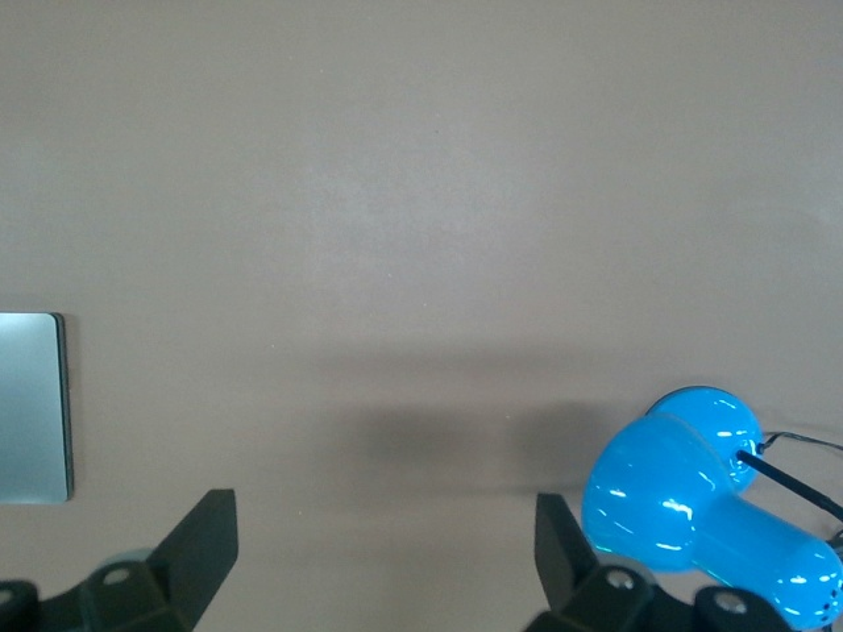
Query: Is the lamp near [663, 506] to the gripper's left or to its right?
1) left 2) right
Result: 2) right
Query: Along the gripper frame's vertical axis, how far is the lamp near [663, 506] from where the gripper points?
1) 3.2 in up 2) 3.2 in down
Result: 2) 3.2 in down
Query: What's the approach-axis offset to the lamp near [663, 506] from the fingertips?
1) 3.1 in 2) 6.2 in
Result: 2) 6.2 in
